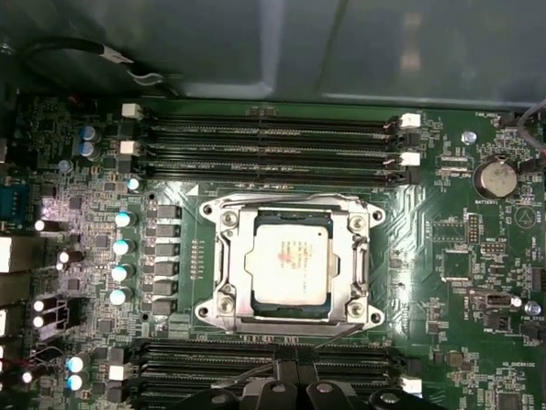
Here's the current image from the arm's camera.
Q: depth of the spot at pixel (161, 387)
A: 18.9cm
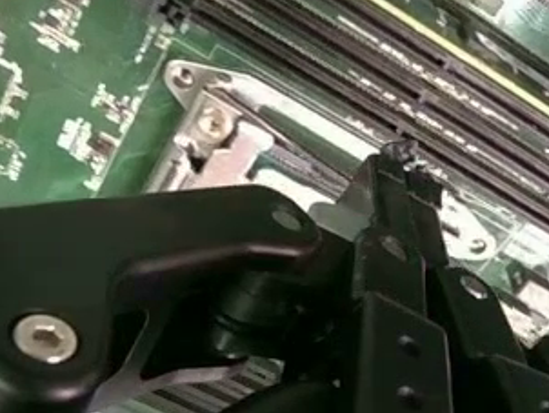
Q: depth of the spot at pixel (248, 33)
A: 17.6cm
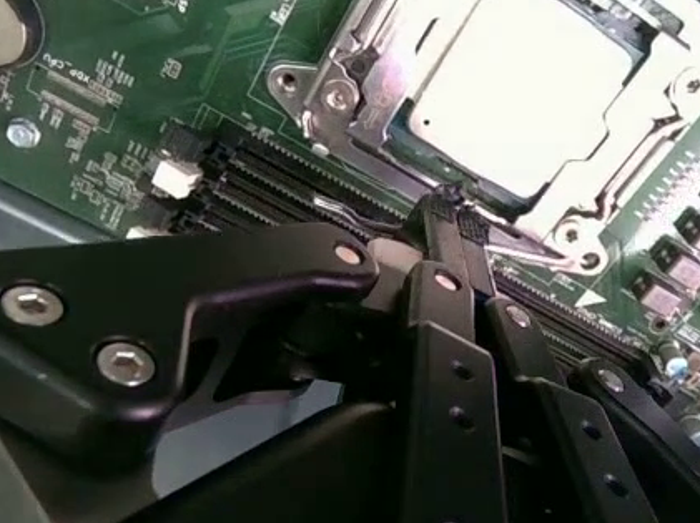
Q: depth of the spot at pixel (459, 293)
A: 12.0cm
